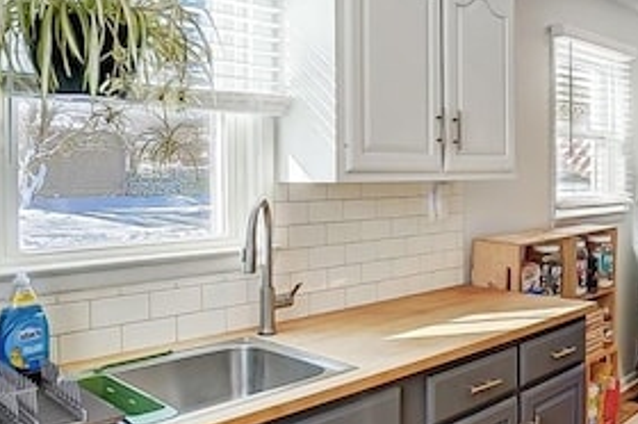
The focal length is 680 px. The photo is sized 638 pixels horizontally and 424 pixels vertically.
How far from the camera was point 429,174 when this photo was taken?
7.85 ft

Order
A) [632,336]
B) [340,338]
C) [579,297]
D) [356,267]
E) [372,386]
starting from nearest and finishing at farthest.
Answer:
[372,386]
[340,338]
[356,267]
[579,297]
[632,336]

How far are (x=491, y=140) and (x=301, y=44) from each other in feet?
2.81

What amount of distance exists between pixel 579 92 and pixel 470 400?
90.9 inches

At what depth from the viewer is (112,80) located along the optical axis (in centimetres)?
178

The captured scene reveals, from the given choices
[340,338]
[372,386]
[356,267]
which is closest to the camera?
[372,386]

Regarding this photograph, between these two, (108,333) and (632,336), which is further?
(632,336)

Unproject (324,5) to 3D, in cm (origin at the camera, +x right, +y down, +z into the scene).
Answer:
(3, -64, 214)

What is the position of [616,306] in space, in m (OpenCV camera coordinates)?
(1.66, 0.54, 3.59)

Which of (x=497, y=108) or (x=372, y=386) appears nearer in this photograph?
(x=372, y=386)

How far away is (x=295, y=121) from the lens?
2.26m

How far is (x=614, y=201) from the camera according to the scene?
12.9 ft

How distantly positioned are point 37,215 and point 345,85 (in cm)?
90

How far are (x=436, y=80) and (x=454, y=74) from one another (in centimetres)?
11

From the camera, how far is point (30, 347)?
1731mm

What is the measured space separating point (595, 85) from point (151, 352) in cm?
295

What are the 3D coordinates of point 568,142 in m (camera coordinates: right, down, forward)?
(1.39, -0.39, 3.61)

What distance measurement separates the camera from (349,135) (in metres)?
2.15

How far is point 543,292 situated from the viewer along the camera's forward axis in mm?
3030

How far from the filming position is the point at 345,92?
7.05ft

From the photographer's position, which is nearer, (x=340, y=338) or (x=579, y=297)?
(x=340, y=338)

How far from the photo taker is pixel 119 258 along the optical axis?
2.03 metres

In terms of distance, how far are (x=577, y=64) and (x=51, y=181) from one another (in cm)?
282
